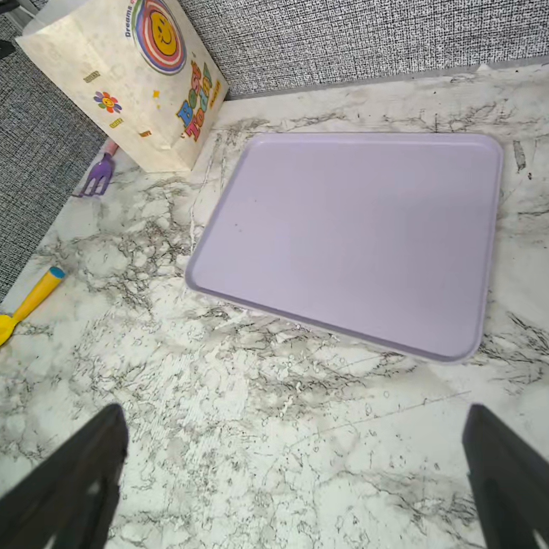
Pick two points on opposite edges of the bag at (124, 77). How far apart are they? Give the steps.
Real size ≈ 21.8 cm
Endpoints: (88, 115), (185, 15)
Apparent size = √((185 − 88)² + (115 − 15)²) = 139 px
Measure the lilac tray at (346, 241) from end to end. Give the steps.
Real size ≈ 38.4 cm
Endpoints: (211, 218), (490, 251)
Apparent size = √((490 − 211)² + (251 − 218)²) = 281 px
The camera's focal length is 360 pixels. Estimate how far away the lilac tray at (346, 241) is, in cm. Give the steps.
Distance = focal length × real size ÷ apparent size = 360 × 38.4 ÷ 281 = 49.2 cm
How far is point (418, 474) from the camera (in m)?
0.308
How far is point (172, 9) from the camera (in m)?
0.571
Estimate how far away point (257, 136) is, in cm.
61.6
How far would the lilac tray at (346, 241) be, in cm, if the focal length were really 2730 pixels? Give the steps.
Distance = focal length × real size ÷ apparent size = 2730 × 38.4 ÷ 281 = 373.1 cm
